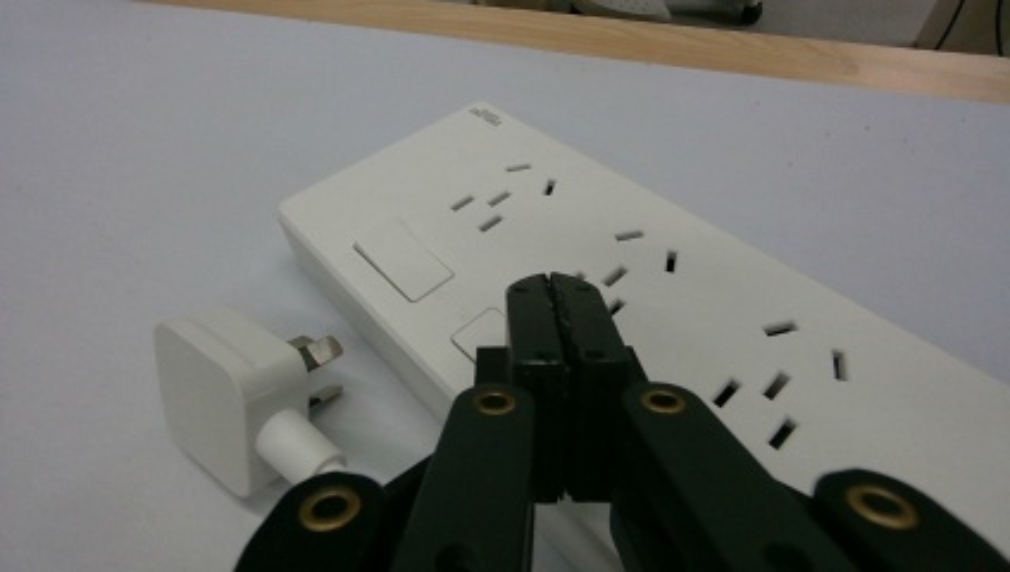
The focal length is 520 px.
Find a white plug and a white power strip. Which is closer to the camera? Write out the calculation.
White plug: at (232, 372), depth: about 10.3 cm
White power strip: at (477, 208), depth: about 15.2 cm
Compare the depths: 10.3 < 15.2
Answer: white plug
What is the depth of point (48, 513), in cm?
12.3
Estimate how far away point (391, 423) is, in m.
0.136
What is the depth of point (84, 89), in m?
0.267
